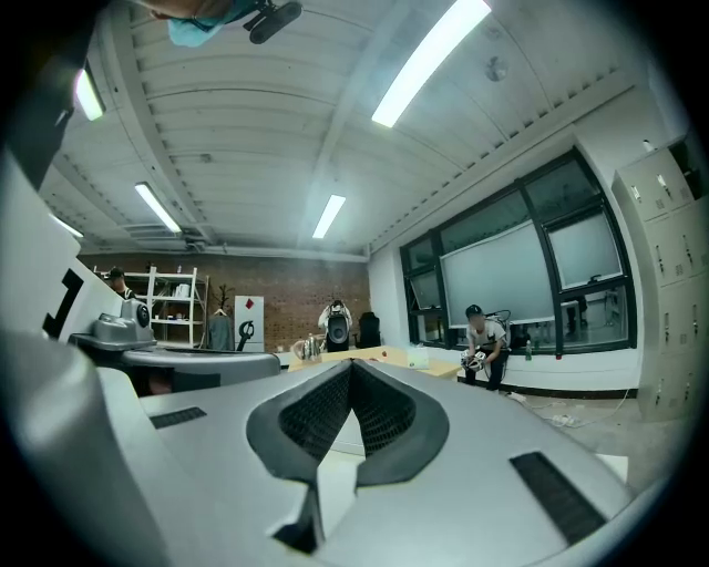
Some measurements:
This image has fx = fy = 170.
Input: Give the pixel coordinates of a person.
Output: (x=479, y=339)
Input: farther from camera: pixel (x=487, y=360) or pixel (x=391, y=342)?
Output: pixel (x=391, y=342)
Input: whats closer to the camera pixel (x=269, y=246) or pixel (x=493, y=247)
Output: pixel (x=493, y=247)
